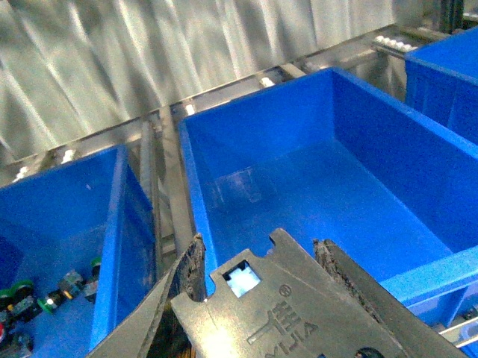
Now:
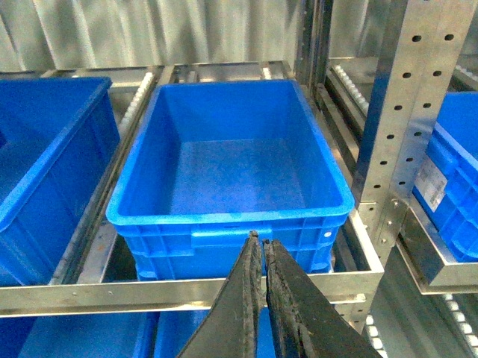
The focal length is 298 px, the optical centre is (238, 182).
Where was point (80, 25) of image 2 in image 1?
[60, 100]
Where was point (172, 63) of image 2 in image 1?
[164, 105]
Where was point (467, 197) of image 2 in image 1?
out of view
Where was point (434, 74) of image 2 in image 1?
out of view
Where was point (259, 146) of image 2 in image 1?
[301, 158]
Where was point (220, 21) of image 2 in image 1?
[199, 47]
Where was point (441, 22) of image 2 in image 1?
out of view
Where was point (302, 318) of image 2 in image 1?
on the gripper
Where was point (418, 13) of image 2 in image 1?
out of view
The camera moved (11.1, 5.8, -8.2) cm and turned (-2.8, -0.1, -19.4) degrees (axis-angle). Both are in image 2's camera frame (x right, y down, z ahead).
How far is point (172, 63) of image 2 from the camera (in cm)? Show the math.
In image 1: (164, 105)
Lens distortion: small
Corrected for the turn = (164, 105) rotated by (2.8, 0.1, 19.4) degrees = (196, 69)
Parallax in x = 196 - 172 = 24 px
Pixels from centre = 196 - 238 = -42 px
Depth = (focal length * move right - pixels from centre * move ahead) / parallax = (298 * 11.1 - (-42) * (-8.2)) / 24 = (3307.8 - 344.4) / 24 = 2963.4 / 24 = 123.5 cm
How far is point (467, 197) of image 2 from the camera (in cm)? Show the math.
In image 1: out of view, so can't triangulate
Depth by eye ~ 43.3 cm
